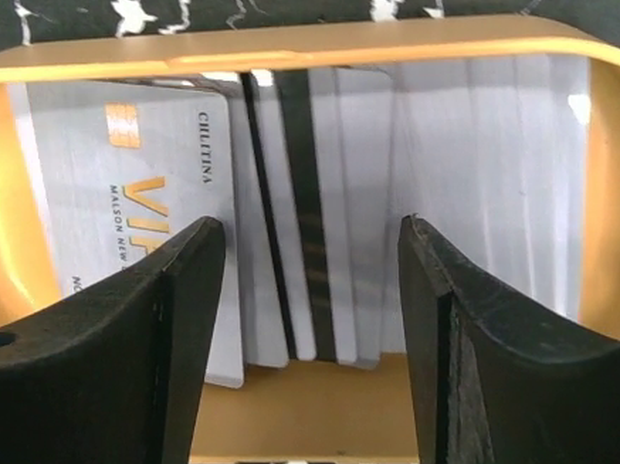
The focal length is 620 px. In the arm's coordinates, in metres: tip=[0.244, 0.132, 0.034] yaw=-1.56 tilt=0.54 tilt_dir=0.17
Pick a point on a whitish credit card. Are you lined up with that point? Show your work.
Whitish credit card: at (128, 156)
Going straight down, the gripper lands at: (310, 223)
Offset right in the image ≈ -0.043 m
Offset up in the image ≈ 0.017 m
Image right, in the arm's axes = (cos(yaw), sin(yaw)) = (cos(-1.56), sin(-1.56)) = (0.011, -1.000)
Image up, in the arm's axes = (-sin(yaw), cos(yaw)) = (1.000, 0.011)
Move = offset right * image right + offset up * image up = -0.043 * (0.011, -1.000) + 0.017 * (1.000, 0.011) = (0.017, 0.043) m
New position = tip + move = (0.244, 0.132) + (0.017, 0.043) = (0.261, 0.175) m
Distance to move = sqrt(0.017^2 + 0.043^2) = 0.046 m
Lined up (within 0.02 m)? 0.046 >= 0.02, so no
